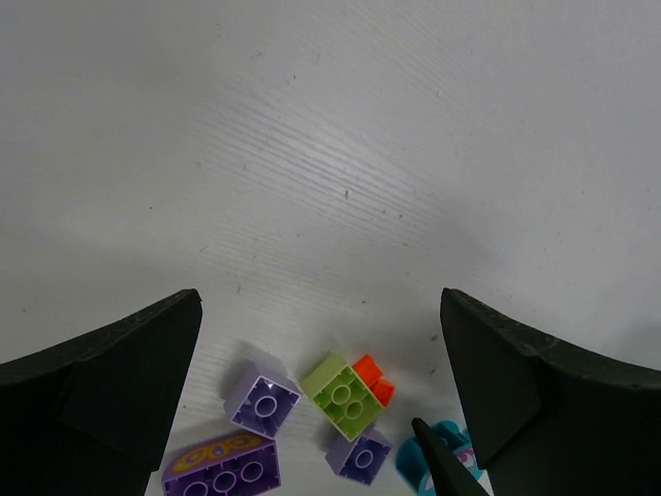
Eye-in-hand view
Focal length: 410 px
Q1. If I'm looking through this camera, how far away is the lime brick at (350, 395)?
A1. 10.2 in

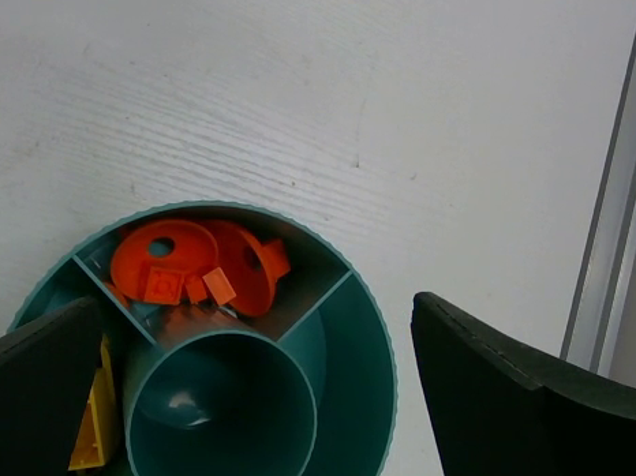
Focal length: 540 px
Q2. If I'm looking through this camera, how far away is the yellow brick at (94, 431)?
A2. 7.3 in

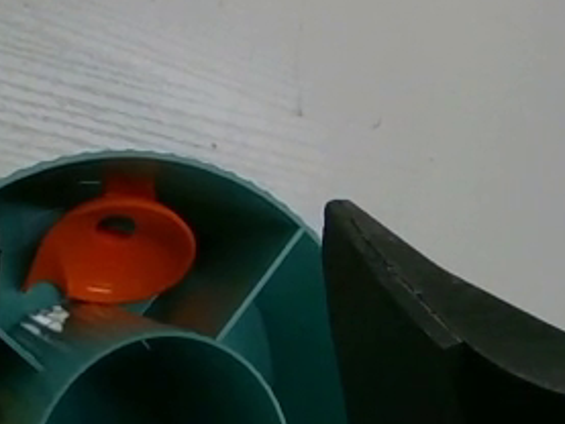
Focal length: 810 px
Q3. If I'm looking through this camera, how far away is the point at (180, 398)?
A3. 10.1 in

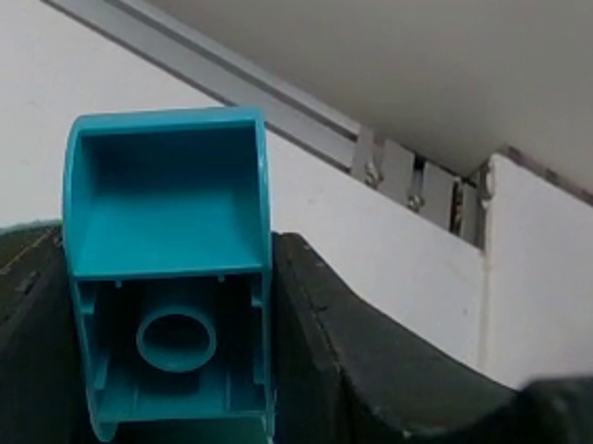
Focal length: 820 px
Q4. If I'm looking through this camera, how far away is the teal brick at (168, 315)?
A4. 5.5 in

